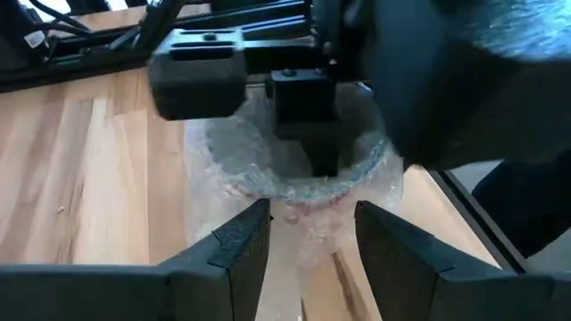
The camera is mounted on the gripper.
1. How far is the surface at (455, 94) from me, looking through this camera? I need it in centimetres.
7.7 centimetres
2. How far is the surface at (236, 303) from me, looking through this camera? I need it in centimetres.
6.1 centimetres
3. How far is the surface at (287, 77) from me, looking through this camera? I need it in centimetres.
12.4 centimetres
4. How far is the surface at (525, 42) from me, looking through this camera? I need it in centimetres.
6.9 centimetres
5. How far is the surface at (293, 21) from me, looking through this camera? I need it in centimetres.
36.7 centimetres
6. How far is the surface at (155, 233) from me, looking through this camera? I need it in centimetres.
22.5 centimetres
